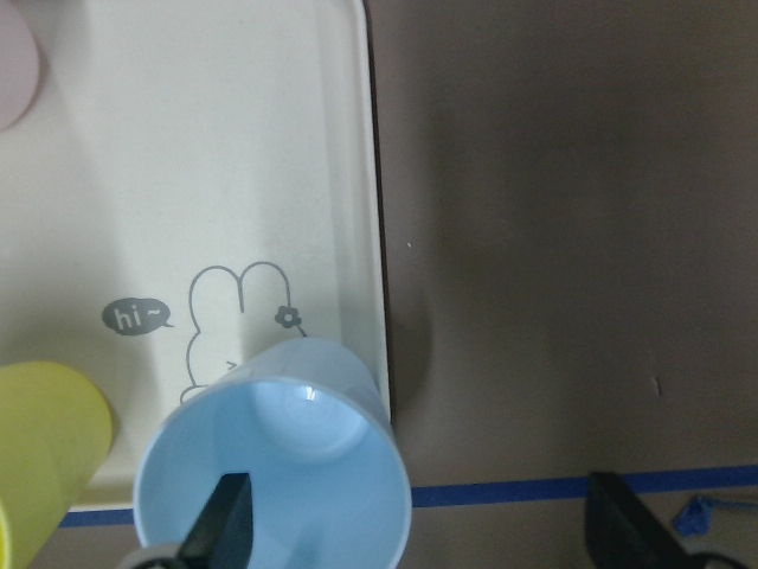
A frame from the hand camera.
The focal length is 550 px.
The lateral shift required before the jaws line up with the blue cup is 5 cm to the left.
Projected onto the approach axis, the distance from the fingertips to the blue cup comes to 6 cm.
